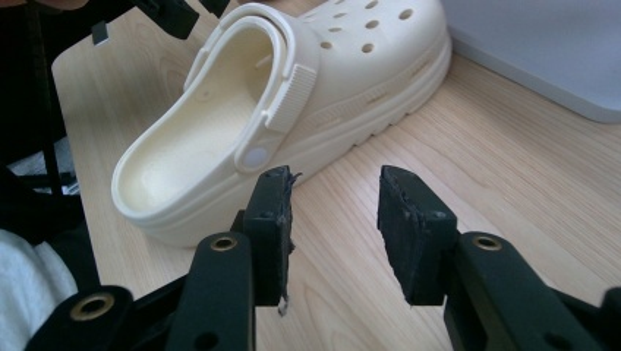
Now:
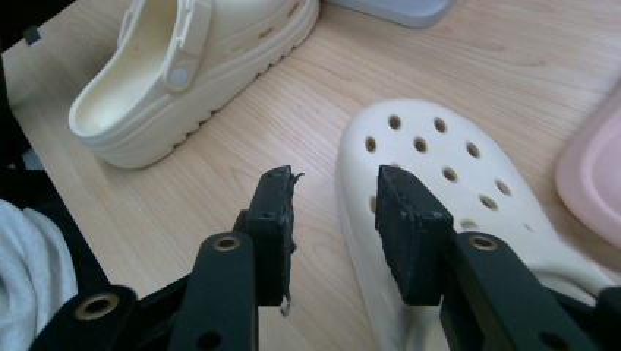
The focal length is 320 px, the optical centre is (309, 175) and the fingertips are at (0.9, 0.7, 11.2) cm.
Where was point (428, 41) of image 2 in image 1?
[615, 147]
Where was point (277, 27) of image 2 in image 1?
[393, 91]
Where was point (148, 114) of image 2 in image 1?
[207, 198]
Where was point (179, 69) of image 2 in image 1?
[257, 148]
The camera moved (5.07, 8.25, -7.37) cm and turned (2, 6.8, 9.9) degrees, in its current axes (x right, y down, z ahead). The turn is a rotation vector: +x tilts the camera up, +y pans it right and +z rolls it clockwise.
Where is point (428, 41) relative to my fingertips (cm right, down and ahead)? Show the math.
In image 1: (615, 147)
Lens distortion: small
Without the rotation = (615, 147) rotated by (-2, -6.8, -9.9) degrees = (541, 116)
Shift in x = 541 − 428 = 113 px
Pixels from centre = 541 − 309 = 232 px
Depth = (focal length × move right − pixels from centre × move ahead) / shift = (320 × 5.07 − 232 × (-7.37)) / 113 = (1622.4 − (-1709.84)) / 113 = 3332.24 / 113 = 29.5 cm
Right of the camera = (x − centre x) × depth / focal length = (428 − 309) × 29.5 / 320 = 11.0 cm
Down from the camera = (y − centre y) × depth / focal length = (41 − 175) × 29.5 / 320 = -12.4 cm
From the fingertips = (right, down, depth) − fingertips = (11.0, -12.4, 29.5) − (0.9, 0.7, 11.2) = (10.1, -13.1, 18.3) cm
Between the fingers? no
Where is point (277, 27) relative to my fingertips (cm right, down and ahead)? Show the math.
In image 1: (393, 91)
Lens distortion: small
Without the rotation = (393, 91) rotated by (-2, -6.8, -9.9) degrees = (339, 95)
Shift in y = 95 − 27 = 68 px
Pixels from centre = 95 − 175 = -80 px
Depth = (focal length × move down − pixels from centre × move ahead) / shift = (320 × 8.25 − (-80) × (-7.37)) / 68 = (2640 − 589.6) / 68 = 2050.4 / 68 = 30.2 cm
Right of the camera ≈ -3.1 cm
Down from the camera ≈ -14.1 cm
From the fingertips = (right, down, depth) − fingertips = (-3.1, -14.1, 30.2) − (0.9, 0.7, 11.2) = (-4.0, -14.8, 19.0) cm
Between the fingers? no
